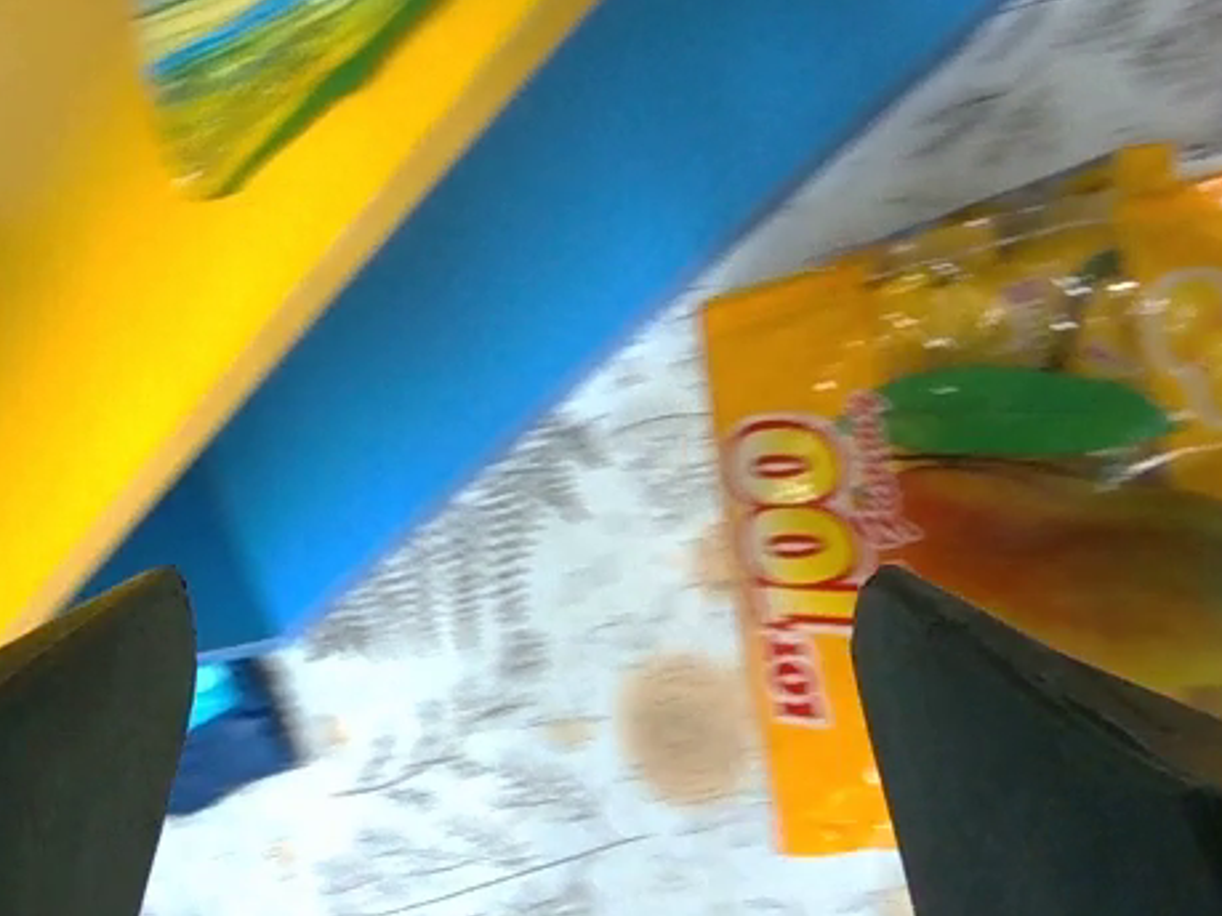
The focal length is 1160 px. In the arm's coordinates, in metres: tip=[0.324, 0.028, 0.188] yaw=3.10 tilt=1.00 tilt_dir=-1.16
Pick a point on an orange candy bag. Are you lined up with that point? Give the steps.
Orange candy bag: pixel (1194, 411)
Where the gripper would land if it went straight down: (841, 526)
Error right in the image ≈ 0.064 m
Error up in the image ≈ 0.024 m
Image right, in the arm's axes = (cos(yaw), sin(yaw)) = (cos(3.10), sin(3.10)) = (-0.999, 0.042)
Image up, in the arm's axes = (-sin(yaw), cos(yaw)) = (-0.042, -0.999)
Move = error right * image right + error up * image up = 0.064 * (-0.999, 0.042) + 0.024 * (-0.042, -0.999) = (-0.065, -0.021) m
Target = tip + move = (0.324, 0.028) + (-0.065, -0.021) = (0.259, 0.007) m
Distance to move = sqrt((-0.065)^2 + (-0.021)^2) = 0.068 m
Lined up (within 0.02 m)? 0.068 >= 0.02, so no
